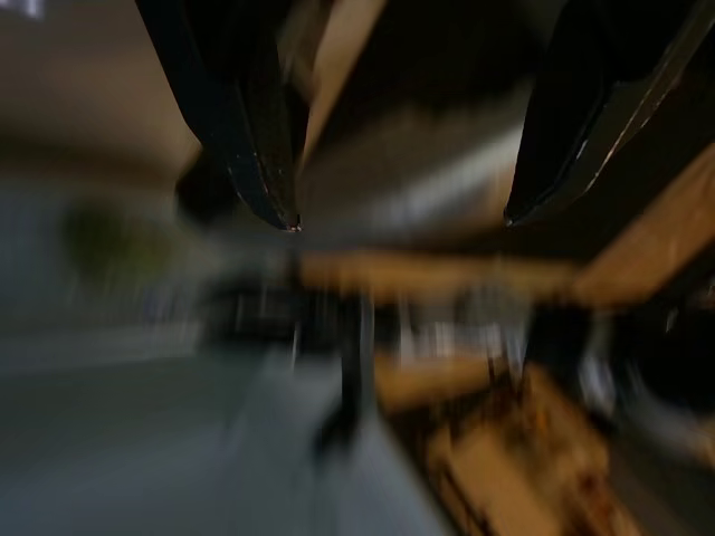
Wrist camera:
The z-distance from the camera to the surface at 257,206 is 94 millimeters.
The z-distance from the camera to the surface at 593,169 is 80 millimeters.
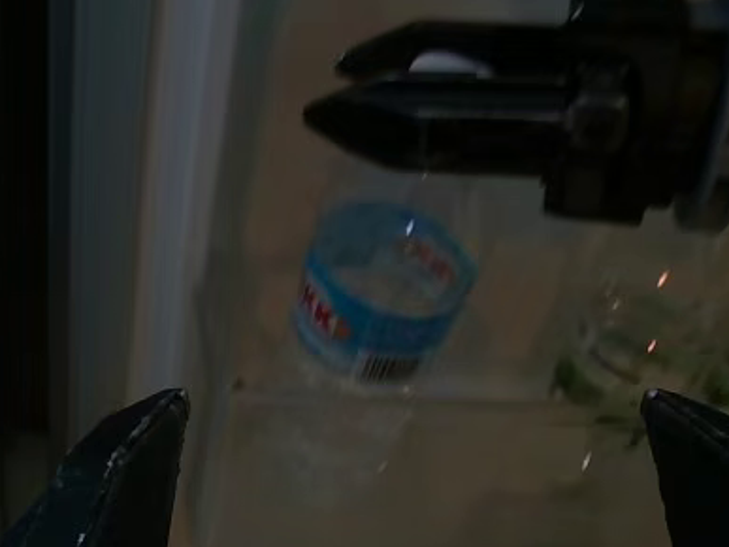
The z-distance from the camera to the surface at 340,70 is 253 millimeters.
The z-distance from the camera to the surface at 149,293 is 290 millimeters.
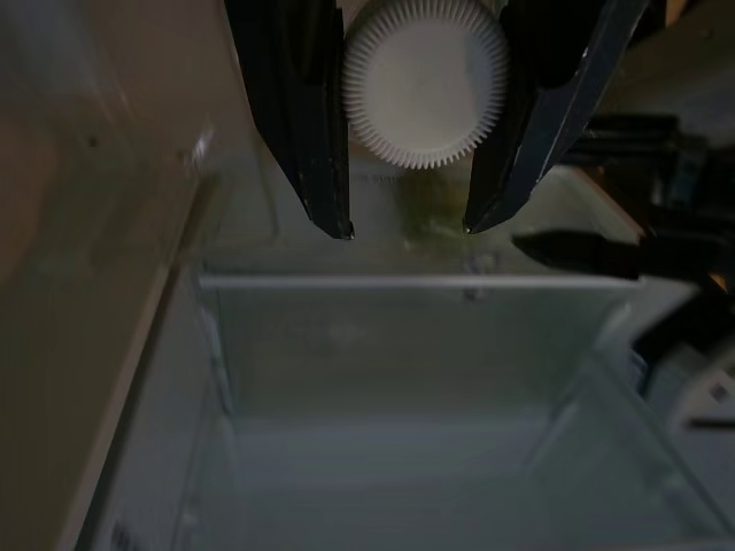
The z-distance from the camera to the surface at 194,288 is 359 millimeters.
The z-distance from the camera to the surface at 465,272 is 414 millimeters.
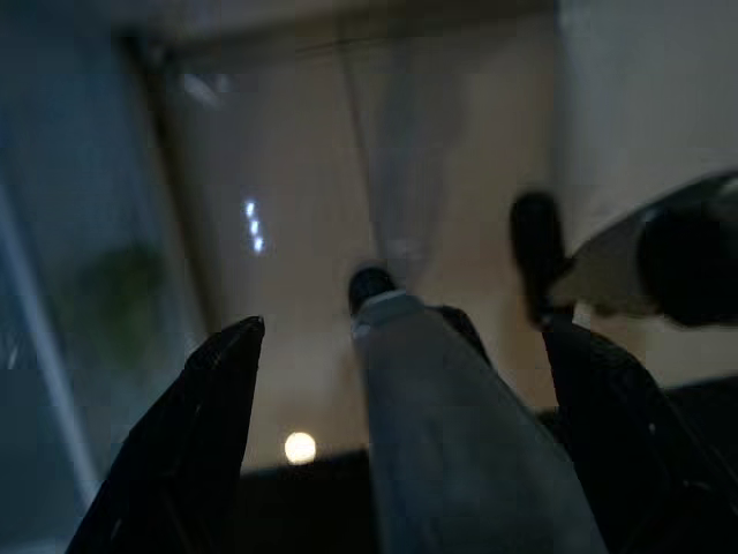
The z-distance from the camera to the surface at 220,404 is 84 millimeters.
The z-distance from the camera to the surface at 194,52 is 557 millimeters.
